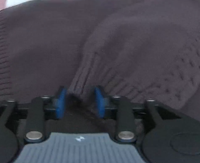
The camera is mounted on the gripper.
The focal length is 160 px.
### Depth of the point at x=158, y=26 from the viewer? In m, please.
0.215 m

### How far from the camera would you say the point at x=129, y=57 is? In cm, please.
18.5 cm

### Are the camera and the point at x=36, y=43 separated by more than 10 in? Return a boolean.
false

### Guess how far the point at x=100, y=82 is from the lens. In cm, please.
16.5 cm

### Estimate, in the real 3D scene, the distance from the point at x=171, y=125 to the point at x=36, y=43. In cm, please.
18.0 cm

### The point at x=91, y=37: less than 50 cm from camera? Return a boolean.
true

